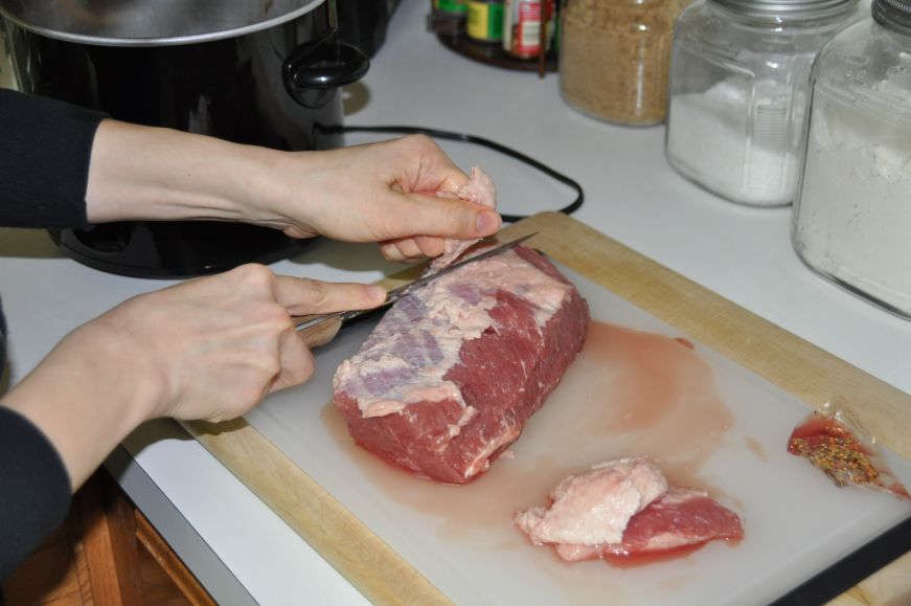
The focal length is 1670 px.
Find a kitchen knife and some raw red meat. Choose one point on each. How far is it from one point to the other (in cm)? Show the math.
Kitchen knife: pixel (334, 319), depth ~ 104.9 cm
Raw red meat: pixel (462, 364), depth ~ 101.6 cm
Difference in the image plane ~ 8.5 cm
Depth difference = 104.9 - 101.6 = 3.3 cm
Straight-line distance = sqrt(difference in the image plane**2 + depth difference**2) = sqrt(8.5**2 + 3.3**2) = 9.1 cm
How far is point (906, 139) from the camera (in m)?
1.026
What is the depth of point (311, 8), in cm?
108.1
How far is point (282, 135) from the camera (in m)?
1.113
